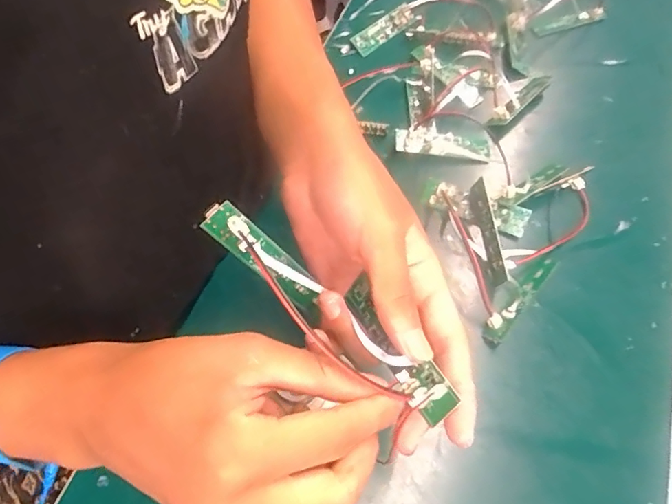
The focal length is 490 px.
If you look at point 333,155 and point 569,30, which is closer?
point 333,155

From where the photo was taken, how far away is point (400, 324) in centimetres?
22.0

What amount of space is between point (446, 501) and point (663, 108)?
1.234 ft

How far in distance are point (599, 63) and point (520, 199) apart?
0.659 feet

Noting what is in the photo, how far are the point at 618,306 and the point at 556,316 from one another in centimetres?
4.3

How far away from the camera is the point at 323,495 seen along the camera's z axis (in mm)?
181

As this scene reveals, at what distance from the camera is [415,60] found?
46.3cm

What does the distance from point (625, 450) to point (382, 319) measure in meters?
0.200

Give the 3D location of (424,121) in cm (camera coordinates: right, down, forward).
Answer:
(7.4, -11.0, 41.9)

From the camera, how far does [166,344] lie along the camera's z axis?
201 millimetres

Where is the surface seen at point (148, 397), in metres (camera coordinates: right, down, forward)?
(-0.071, 0.055, 0.180)

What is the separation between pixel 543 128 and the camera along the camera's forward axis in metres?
0.449

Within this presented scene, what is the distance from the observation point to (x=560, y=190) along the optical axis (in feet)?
1.297

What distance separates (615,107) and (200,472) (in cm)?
45.4

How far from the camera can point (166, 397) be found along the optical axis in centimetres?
17.9

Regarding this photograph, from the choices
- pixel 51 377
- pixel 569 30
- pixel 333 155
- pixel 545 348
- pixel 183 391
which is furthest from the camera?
pixel 569 30

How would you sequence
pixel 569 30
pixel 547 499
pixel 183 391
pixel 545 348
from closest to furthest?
pixel 183 391
pixel 547 499
pixel 545 348
pixel 569 30

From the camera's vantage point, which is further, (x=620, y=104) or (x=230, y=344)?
(x=620, y=104)

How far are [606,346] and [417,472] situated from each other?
158 millimetres

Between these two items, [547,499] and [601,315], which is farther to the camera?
[601,315]

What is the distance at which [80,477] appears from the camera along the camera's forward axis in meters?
0.289

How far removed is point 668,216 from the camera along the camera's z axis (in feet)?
1.276

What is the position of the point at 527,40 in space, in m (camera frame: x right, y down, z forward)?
(0.185, -0.206, 0.488)
